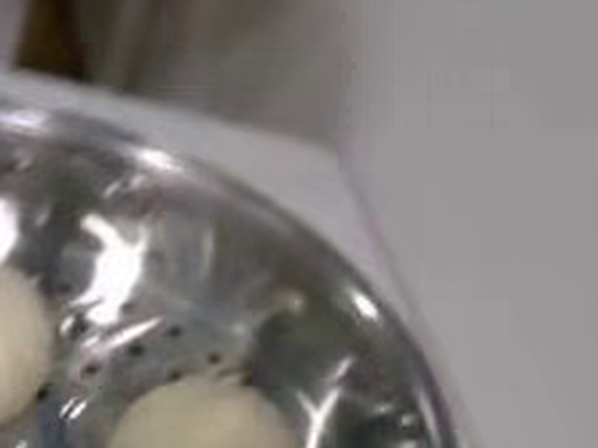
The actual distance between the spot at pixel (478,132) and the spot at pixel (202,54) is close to 822 mm.
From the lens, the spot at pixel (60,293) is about 435 mm away.
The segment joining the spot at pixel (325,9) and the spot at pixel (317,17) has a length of 18 mm.
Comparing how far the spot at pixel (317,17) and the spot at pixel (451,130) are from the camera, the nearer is the spot at pixel (451,130).
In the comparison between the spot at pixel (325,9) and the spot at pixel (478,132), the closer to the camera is the spot at pixel (478,132).
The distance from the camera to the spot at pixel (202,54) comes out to 1510 mm.
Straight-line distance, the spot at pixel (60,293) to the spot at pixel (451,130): 456 mm.
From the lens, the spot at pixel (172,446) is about 351 mm away.
